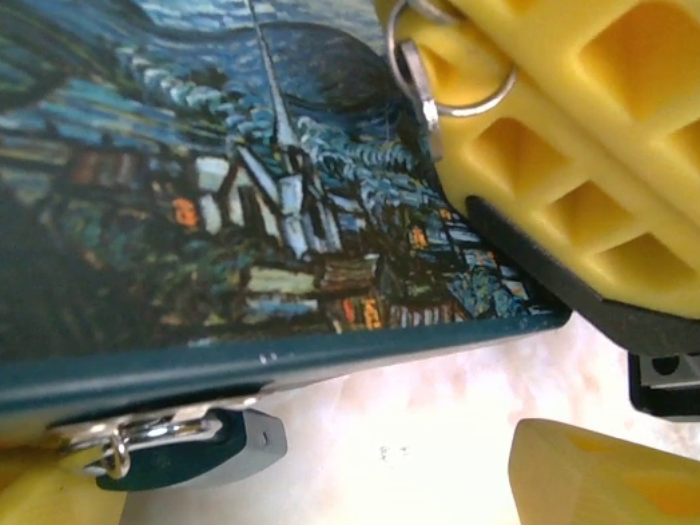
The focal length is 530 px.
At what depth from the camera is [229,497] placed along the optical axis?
0.120 meters

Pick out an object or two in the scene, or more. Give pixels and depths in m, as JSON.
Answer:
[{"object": "padlock", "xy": [198, 449], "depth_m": 0.078}, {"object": "Starry Night mat", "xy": [164, 166], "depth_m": 0.048}]

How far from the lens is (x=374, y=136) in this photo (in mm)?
74

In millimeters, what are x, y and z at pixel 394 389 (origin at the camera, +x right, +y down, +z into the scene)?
(15, 42, 176)

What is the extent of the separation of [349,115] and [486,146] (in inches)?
0.78

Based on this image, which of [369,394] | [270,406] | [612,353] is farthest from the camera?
[612,353]

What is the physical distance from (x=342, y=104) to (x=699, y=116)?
4.0cm

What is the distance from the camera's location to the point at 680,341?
3.10 inches

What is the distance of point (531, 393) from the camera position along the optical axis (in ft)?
0.794

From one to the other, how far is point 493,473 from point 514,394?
0.139 feet

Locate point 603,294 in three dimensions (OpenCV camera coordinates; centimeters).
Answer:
(3.8, 0.5, 8.1)

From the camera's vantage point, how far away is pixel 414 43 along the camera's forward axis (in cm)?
6.3

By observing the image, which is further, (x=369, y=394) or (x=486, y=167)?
(x=369, y=394)

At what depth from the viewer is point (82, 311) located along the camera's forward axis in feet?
0.121

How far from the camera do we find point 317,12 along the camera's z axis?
74 millimetres

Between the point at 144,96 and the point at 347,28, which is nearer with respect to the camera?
the point at 144,96

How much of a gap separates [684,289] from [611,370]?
0.922 ft

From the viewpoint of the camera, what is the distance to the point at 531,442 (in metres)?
0.089
